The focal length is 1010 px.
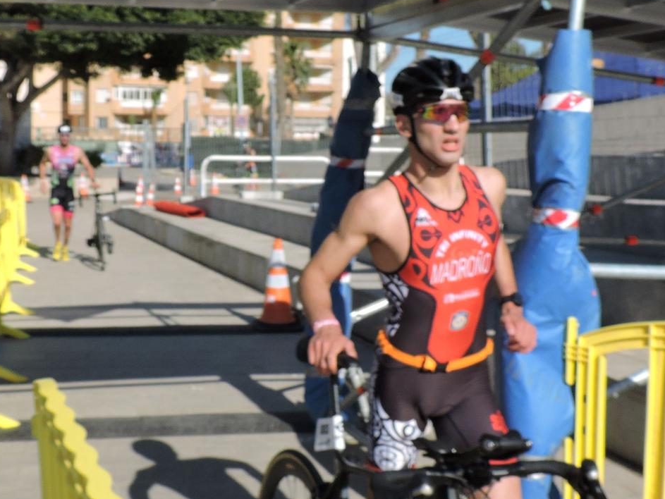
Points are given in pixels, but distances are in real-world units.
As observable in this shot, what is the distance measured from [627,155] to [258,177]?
1268cm

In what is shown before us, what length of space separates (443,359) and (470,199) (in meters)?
0.55

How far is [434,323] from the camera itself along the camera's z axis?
3.41 metres

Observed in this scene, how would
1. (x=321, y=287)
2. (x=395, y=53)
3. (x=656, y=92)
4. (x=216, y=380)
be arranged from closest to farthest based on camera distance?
1. (x=321, y=287)
2. (x=216, y=380)
3. (x=656, y=92)
4. (x=395, y=53)

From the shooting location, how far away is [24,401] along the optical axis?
25.1ft

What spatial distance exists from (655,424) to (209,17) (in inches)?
1376

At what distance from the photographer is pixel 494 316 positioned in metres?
5.10

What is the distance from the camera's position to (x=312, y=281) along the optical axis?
3.33 meters

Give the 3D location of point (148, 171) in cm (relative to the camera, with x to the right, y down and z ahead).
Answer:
(-490, -207, 2660)

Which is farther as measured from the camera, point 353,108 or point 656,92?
point 656,92

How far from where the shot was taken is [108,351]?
953cm

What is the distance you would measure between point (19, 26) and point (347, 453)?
393 centimetres

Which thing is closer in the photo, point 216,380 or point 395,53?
point 216,380

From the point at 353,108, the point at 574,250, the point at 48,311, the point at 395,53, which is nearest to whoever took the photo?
the point at 574,250

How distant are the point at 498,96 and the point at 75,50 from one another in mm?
15840

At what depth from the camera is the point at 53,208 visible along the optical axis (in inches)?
645

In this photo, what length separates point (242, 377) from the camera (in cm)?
856

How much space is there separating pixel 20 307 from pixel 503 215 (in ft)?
21.4

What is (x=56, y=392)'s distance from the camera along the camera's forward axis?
297cm

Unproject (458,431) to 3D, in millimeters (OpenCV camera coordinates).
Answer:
(416, 607, 3448)

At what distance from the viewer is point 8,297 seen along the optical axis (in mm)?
11369

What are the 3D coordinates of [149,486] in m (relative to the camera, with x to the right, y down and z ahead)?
(-1.05, 1.36, 5.77)

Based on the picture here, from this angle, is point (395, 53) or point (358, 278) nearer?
point (358, 278)
